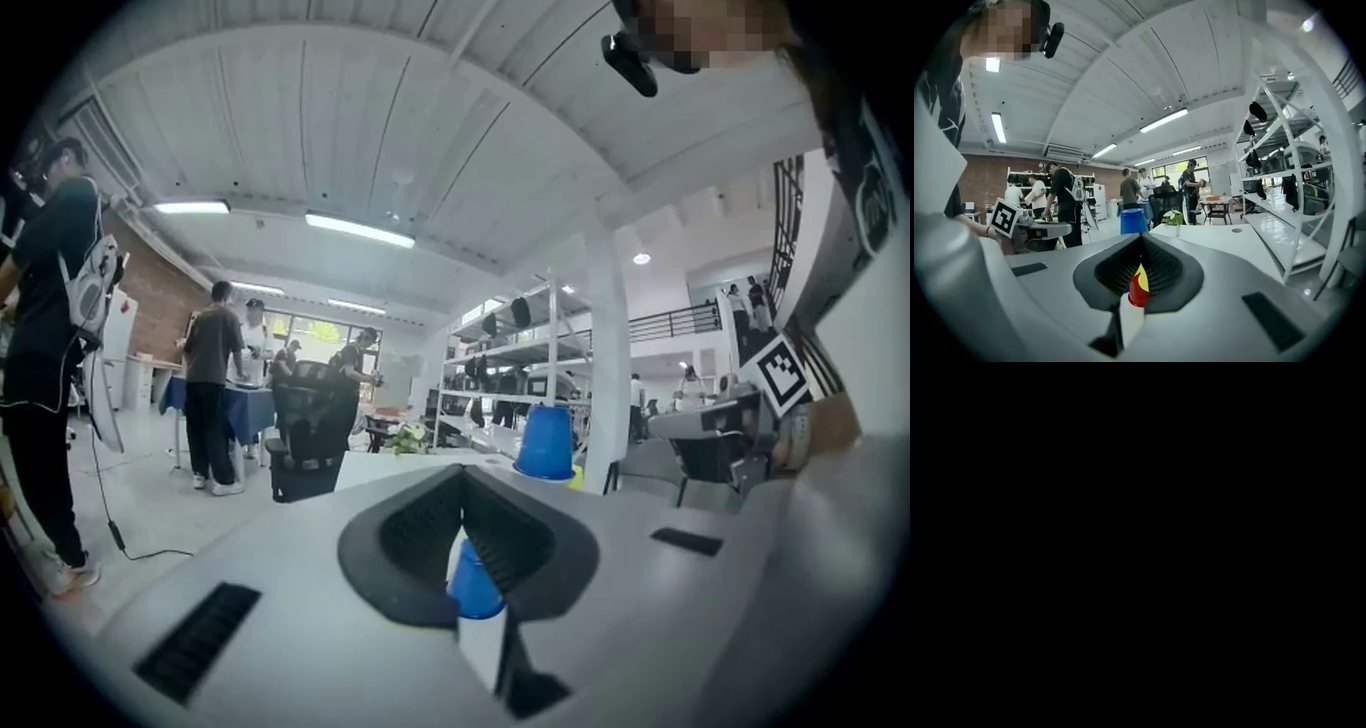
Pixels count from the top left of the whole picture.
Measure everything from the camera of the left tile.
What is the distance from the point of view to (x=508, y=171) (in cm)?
151.6

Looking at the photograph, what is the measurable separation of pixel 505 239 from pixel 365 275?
2496 mm

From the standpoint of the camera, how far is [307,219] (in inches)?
66.49

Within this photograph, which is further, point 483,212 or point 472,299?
point 472,299

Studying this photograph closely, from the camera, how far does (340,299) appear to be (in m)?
4.002

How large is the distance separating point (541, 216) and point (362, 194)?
76.55 inches

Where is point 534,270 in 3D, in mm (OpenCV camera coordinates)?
(1056, -1269, 2727)

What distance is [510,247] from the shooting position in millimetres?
2573

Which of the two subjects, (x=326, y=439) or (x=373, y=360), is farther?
(x=373, y=360)

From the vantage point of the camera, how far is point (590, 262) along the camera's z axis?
1.642m

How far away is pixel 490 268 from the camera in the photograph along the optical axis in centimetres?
288.4

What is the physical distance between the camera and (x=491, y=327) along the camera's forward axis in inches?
80.05

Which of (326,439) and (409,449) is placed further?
(326,439)

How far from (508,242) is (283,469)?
3.116m

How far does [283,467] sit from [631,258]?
13.618 feet

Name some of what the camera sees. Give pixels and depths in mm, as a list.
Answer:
- top blue cup (547,444): 213 mm

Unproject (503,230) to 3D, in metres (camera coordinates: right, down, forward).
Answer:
(0.545, -1.579, 2.302)

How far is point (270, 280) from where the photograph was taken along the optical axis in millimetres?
3457
